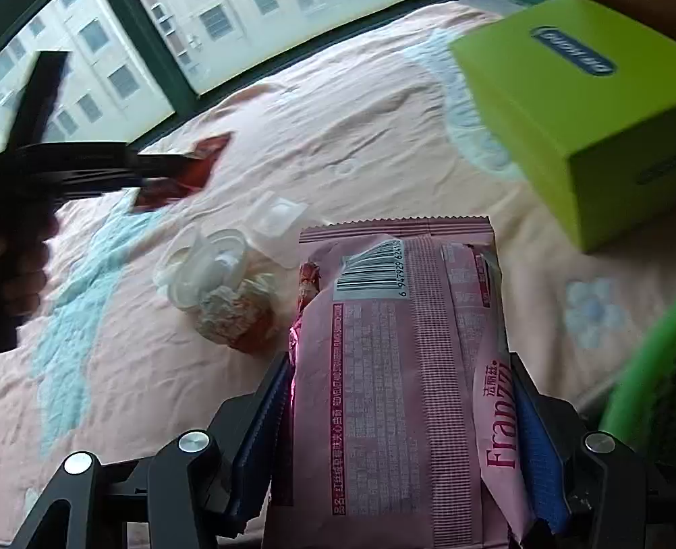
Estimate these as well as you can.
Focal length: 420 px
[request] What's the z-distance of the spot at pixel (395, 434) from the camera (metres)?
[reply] 0.088 m
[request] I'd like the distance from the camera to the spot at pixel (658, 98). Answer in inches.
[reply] 6.5 in
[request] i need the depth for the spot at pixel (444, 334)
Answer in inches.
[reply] 4.0 in
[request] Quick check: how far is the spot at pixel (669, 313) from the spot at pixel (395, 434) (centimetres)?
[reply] 17.7 cm
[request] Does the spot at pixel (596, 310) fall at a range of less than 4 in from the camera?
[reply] No
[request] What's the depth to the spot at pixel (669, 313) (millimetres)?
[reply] 166 mm
